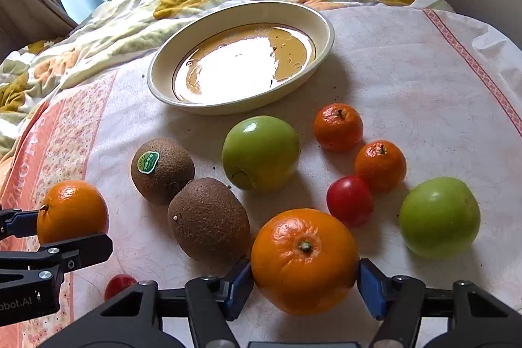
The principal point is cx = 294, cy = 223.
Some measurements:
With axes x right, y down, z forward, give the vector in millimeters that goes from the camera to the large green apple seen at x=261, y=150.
(-26, -29, 178)
